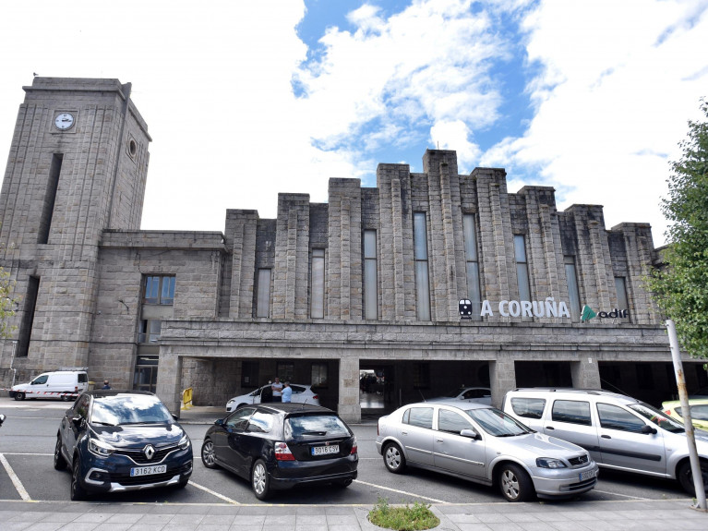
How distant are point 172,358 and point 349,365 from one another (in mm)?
7463

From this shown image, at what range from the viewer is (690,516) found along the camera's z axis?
6.91 m

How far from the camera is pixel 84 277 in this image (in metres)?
25.0

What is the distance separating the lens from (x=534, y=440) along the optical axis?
25.8ft

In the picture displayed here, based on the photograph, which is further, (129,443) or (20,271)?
(20,271)

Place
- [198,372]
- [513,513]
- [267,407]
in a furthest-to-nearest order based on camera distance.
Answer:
1. [198,372]
2. [267,407]
3. [513,513]

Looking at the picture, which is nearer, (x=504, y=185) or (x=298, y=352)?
(x=298, y=352)

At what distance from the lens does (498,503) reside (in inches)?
288

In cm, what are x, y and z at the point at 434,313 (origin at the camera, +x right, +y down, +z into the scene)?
(483, 291, 2487)

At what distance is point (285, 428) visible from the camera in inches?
289

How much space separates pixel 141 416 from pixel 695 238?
49.9 feet

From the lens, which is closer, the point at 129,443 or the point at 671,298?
the point at 129,443

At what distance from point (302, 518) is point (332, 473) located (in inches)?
43.4

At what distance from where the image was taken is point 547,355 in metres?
18.6

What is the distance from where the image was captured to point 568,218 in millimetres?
28514

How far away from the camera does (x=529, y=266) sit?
88.7ft

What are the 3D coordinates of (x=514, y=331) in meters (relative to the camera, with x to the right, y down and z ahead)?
(7.23, 3.01, 18.74)

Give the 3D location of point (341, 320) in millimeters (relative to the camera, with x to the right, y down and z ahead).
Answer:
(-590, 2444, 17899)

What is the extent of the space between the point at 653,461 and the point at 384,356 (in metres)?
10.2

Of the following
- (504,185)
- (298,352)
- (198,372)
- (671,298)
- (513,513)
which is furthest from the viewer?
(504,185)

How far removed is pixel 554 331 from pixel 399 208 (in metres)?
11.5

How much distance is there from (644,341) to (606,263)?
10023 mm

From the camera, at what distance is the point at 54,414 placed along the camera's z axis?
57.2ft
